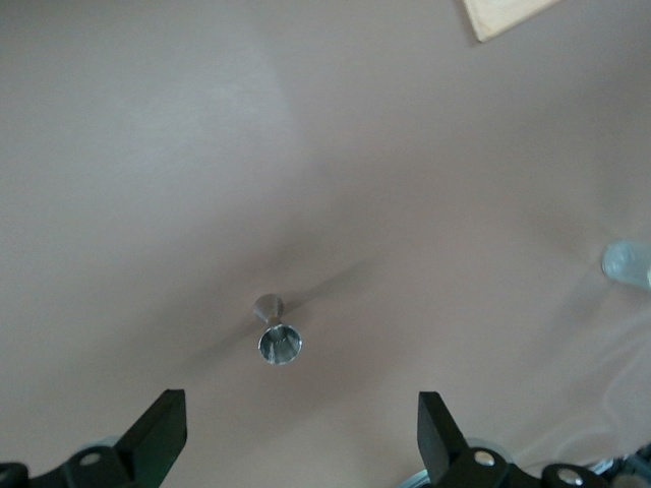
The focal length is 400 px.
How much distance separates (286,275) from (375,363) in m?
0.206

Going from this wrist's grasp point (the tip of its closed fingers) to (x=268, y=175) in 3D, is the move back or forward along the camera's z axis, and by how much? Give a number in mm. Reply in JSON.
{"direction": "forward", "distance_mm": 344}

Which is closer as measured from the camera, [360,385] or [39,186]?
[39,186]

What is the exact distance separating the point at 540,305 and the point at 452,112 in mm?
370

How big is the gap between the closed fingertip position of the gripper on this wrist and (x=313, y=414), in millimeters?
480

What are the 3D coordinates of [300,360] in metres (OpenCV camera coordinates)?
(-0.042, 0.164, 0.578)

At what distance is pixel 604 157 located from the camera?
64.6cm

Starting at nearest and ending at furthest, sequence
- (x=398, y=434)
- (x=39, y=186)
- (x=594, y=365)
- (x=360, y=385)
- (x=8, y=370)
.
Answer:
(x=39, y=186) < (x=8, y=370) < (x=360, y=385) < (x=398, y=434) < (x=594, y=365)

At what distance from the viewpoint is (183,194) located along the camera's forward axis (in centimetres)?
48.6

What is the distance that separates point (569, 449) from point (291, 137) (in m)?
0.805

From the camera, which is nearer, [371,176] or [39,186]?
[39,186]

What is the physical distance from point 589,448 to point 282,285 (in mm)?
736

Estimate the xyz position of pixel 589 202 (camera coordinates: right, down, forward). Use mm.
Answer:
(439, -77, 659)

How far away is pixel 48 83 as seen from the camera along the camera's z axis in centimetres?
42.5

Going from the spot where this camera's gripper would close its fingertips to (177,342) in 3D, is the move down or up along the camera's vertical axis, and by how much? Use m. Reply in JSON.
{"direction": "down", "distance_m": 0.063}

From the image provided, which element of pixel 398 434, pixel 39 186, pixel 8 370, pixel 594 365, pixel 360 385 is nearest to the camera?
pixel 39 186

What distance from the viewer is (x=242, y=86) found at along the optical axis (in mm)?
477

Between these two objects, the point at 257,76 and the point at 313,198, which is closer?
the point at 257,76

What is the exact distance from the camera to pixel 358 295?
22.85 inches

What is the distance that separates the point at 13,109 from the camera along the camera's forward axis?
42.1 cm

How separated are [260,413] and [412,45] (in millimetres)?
559

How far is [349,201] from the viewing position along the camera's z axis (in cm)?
54.5

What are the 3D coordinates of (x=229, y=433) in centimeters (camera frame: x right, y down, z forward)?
(-14.6, 27.1, 57.2)

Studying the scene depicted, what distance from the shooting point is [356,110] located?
52.1 cm

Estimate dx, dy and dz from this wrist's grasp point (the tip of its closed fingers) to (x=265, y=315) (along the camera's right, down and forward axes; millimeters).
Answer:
(-75, 28, 367)

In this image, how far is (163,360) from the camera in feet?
1.718

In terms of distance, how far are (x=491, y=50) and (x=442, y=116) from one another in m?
0.116
